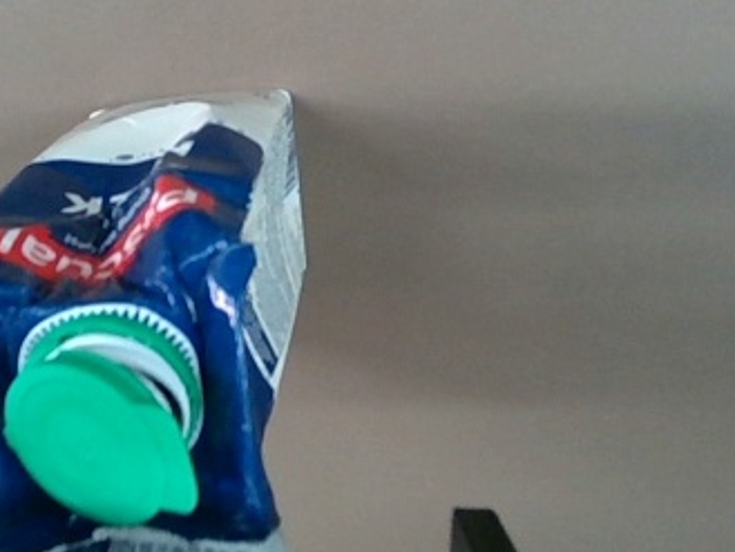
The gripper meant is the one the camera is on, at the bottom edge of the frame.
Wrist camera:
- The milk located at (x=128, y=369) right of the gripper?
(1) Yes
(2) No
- 2
